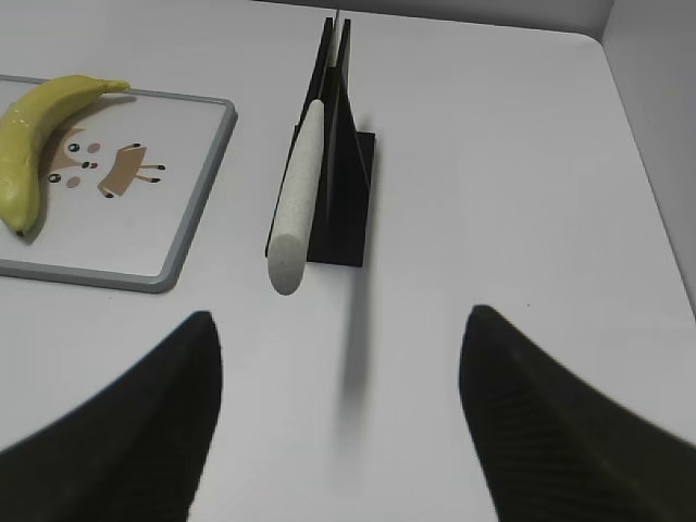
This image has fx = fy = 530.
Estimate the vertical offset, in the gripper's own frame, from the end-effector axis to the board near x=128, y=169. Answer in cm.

6.1 down

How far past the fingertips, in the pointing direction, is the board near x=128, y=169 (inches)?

13.7

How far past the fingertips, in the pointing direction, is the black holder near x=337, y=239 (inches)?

11.4

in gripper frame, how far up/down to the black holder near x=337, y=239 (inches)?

4.0 down

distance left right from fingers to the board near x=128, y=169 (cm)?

17.8 left

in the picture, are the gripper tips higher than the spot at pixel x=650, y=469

yes

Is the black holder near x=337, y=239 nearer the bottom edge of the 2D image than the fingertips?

no

